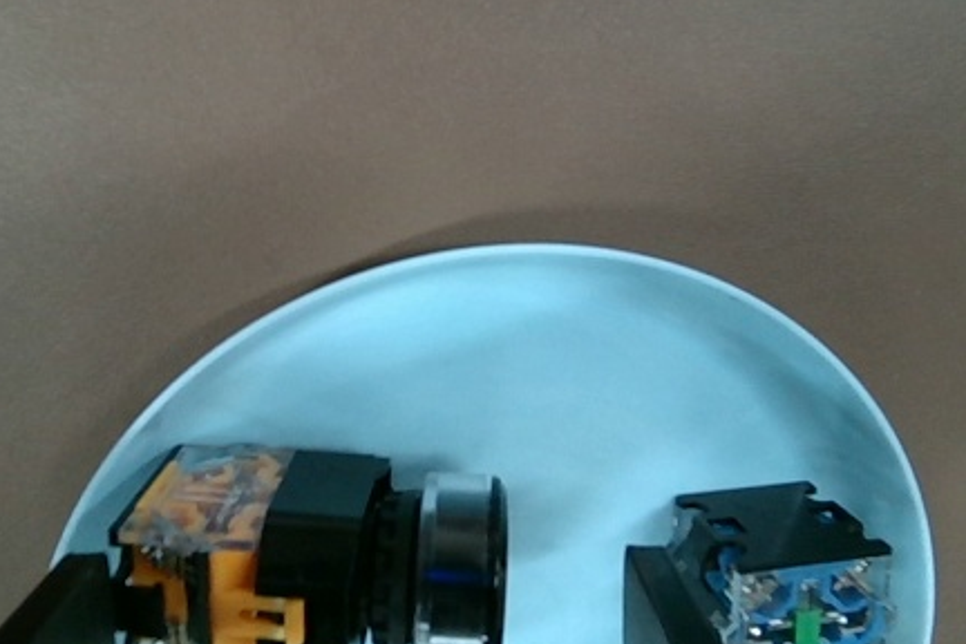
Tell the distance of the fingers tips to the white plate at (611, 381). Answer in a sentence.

It measures 6.0 cm.

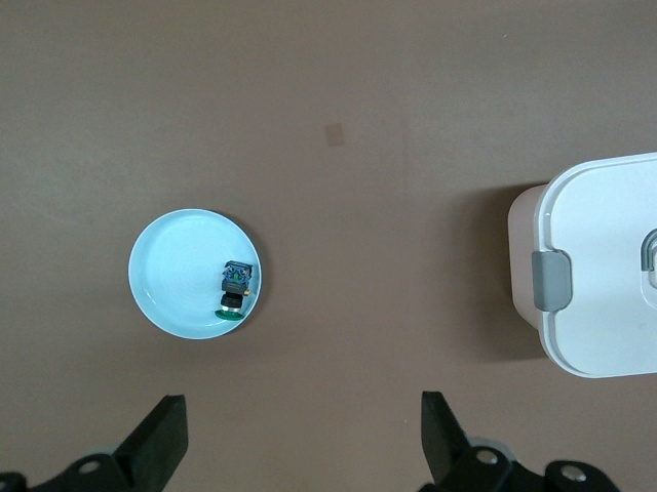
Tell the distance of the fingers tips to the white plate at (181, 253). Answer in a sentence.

It measures 45.0 cm.

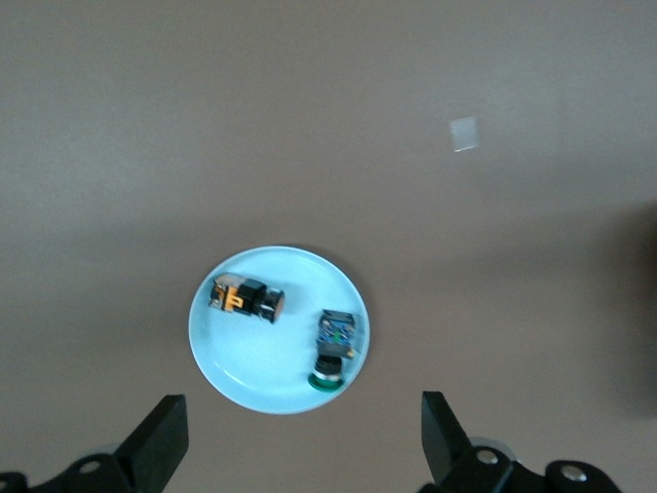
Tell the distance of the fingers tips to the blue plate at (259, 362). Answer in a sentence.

It measures 28.2 cm.

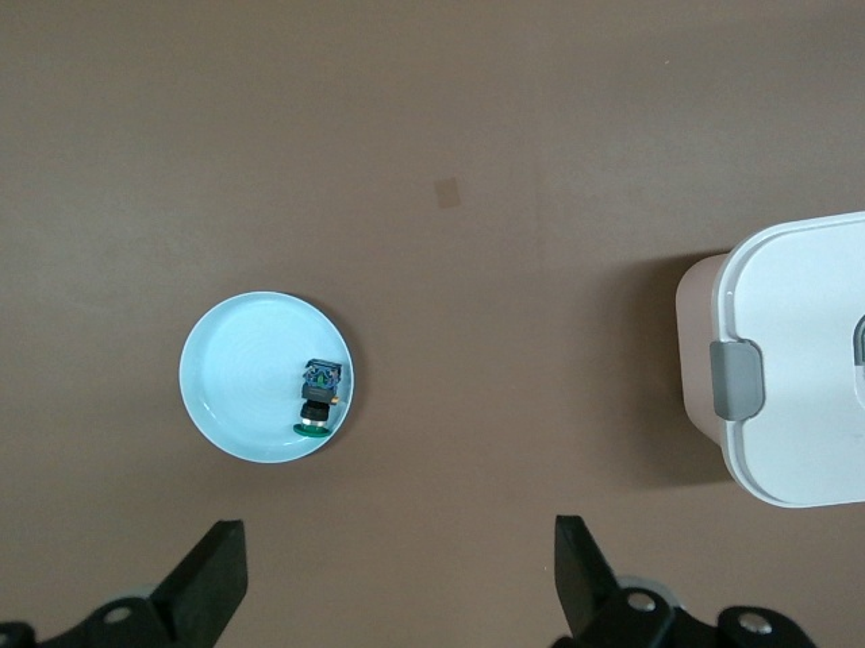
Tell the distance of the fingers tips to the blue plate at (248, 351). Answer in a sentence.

It measures 44.6 cm.

